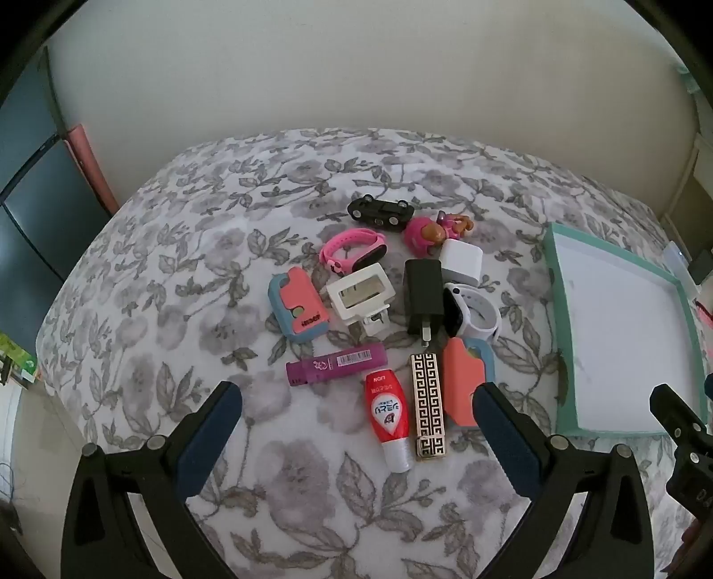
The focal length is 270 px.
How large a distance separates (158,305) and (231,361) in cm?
15.0

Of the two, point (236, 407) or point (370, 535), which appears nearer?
point (236, 407)

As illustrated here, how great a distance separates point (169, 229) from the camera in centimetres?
36.9

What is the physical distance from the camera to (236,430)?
19.6 centimetres

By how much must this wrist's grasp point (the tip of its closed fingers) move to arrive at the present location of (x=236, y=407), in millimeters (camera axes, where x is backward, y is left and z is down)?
(31, 48, 7)

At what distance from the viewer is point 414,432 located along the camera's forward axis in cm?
18.5

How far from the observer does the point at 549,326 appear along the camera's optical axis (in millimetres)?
220

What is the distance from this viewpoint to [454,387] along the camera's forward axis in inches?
7.19

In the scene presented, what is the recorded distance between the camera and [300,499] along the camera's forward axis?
16.3 cm

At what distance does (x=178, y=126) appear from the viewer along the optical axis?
587 millimetres

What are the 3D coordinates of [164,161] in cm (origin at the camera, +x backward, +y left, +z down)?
(-71.1, 69.5, -52.5)

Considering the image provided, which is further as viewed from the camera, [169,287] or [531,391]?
[169,287]

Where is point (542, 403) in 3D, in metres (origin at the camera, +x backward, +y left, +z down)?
(-0.183, -0.159, 0.083)

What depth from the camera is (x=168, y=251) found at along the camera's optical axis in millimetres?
336

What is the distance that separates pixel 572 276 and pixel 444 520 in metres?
0.28

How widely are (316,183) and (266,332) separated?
0.813 ft

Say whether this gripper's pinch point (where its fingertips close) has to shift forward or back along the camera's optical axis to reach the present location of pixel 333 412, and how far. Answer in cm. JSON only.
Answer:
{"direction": "forward", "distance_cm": 7.1}

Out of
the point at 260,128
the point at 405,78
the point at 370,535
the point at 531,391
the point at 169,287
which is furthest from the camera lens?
the point at 260,128

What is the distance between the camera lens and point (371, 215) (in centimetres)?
29.0

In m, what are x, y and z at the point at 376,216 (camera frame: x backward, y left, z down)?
(-0.289, -0.023, -0.099)

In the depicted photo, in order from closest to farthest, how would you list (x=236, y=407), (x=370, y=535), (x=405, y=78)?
1. (x=236, y=407)
2. (x=370, y=535)
3. (x=405, y=78)

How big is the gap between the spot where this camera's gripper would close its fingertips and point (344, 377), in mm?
89

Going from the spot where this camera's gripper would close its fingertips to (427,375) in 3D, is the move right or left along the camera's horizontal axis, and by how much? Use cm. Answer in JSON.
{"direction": "right", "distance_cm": 5.4}

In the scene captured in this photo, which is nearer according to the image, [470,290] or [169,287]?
[470,290]

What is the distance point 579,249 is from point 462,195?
176 mm

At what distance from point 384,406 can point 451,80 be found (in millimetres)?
573

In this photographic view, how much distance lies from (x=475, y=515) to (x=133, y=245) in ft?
1.97
